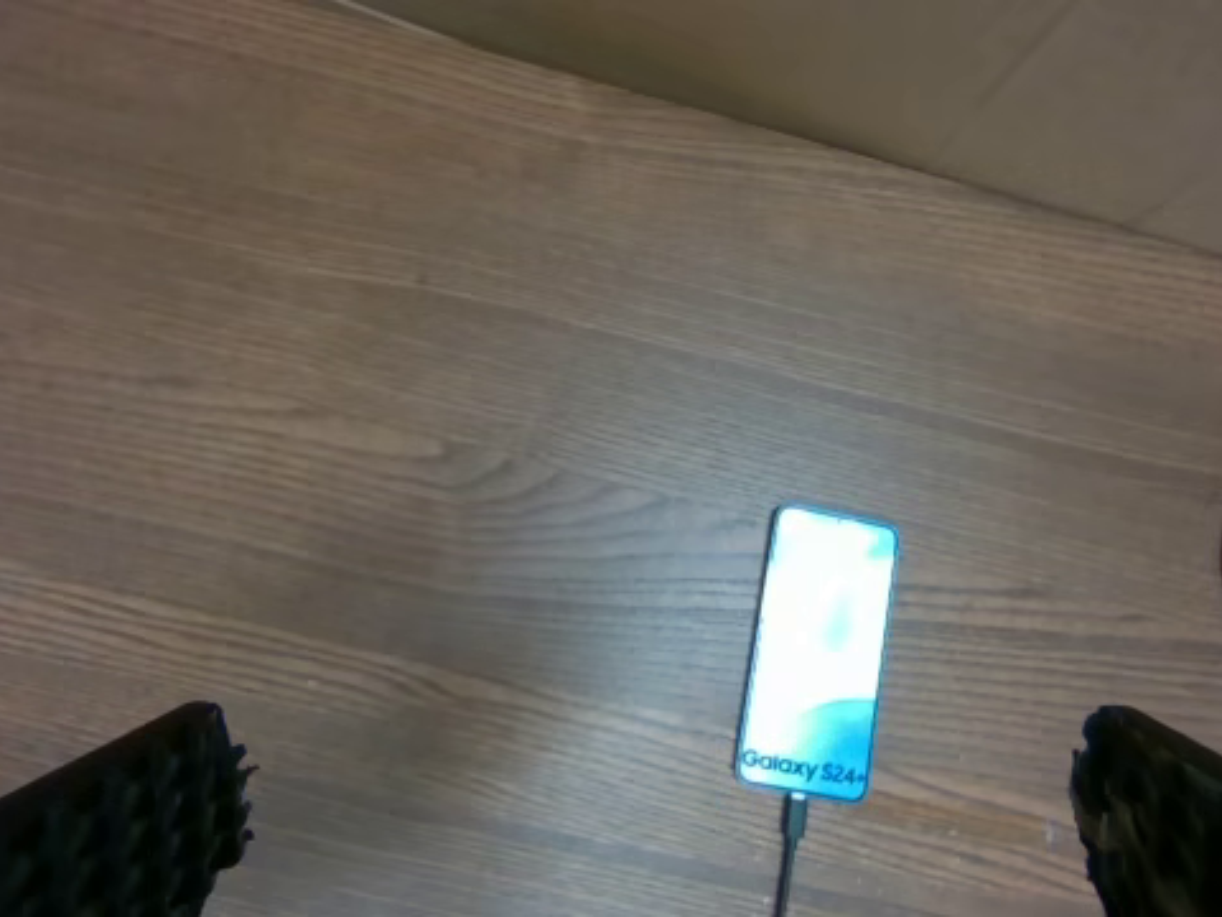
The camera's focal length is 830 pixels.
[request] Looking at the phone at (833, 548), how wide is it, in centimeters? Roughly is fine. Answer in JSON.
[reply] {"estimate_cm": 7}
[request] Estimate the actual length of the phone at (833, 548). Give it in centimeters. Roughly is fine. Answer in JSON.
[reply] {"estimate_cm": 16}
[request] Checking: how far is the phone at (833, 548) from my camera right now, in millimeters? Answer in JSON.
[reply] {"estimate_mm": 486}
